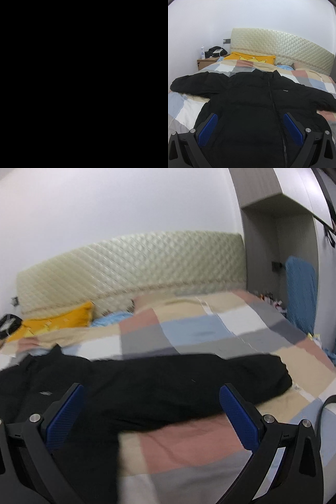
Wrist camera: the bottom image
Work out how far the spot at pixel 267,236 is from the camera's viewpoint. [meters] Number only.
0.891

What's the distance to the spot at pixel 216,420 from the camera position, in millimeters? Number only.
285

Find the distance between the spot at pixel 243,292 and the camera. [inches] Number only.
32.2

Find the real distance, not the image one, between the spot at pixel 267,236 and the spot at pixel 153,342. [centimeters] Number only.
121.6

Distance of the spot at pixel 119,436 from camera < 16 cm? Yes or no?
No.

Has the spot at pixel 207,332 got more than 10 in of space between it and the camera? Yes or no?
Yes.

